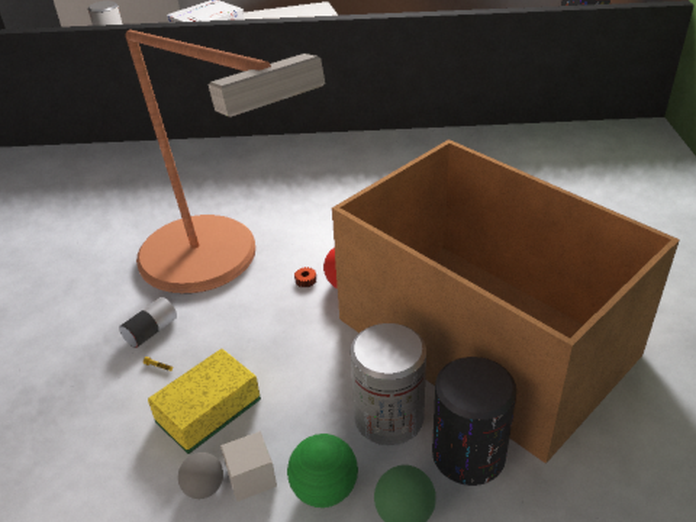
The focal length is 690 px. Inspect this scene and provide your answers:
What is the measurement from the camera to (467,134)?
1205 millimetres

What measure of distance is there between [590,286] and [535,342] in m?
0.216

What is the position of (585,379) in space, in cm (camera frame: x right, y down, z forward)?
(22.7, 11.3, 65.9)

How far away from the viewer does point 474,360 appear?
2.152 ft

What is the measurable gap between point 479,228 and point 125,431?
48.2 centimetres

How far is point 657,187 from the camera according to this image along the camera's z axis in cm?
105.4

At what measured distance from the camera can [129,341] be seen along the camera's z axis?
2.757ft

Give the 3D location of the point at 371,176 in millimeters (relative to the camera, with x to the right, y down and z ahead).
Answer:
(39, -137, 1114)

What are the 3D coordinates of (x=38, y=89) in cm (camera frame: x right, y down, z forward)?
(-51.6, -28.7, 116.9)

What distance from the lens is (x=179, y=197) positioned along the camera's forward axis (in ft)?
3.021

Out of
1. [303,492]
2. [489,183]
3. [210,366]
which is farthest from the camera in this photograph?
[489,183]

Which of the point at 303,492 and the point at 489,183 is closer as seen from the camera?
the point at 303,492

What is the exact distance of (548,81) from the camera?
1176 mm

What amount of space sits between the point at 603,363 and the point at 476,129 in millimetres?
629

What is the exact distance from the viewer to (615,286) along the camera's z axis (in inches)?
30.23

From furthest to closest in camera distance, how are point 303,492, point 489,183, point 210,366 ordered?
point 489,183
point 210,366
point 303,492

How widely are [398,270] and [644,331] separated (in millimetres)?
281

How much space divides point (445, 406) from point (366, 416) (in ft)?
0.350

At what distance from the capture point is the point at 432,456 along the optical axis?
69.9 centimetres

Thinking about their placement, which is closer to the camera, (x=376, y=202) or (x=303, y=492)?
(x=303, y=492)

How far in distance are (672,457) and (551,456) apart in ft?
0.395

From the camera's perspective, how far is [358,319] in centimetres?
82.9
